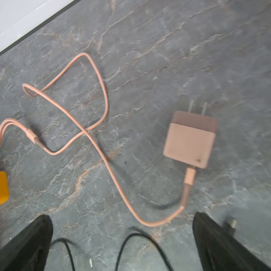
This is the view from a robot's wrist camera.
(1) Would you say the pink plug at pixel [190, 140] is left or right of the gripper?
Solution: right
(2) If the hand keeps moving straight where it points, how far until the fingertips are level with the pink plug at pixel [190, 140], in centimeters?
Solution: 6.3 centimeters
